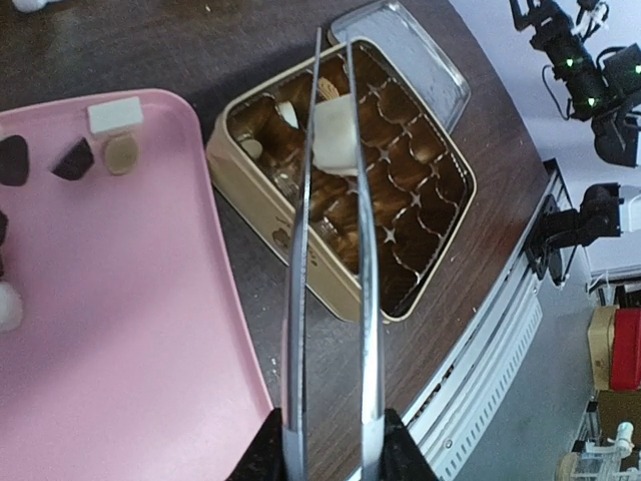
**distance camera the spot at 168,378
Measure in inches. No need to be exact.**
It's 7 in away.

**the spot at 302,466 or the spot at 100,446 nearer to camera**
The closer one is the spot at 302,466.

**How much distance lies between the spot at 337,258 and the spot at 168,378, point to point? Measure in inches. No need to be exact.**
About 5 in, straight-line.

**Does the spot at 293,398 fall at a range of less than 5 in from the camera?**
yes

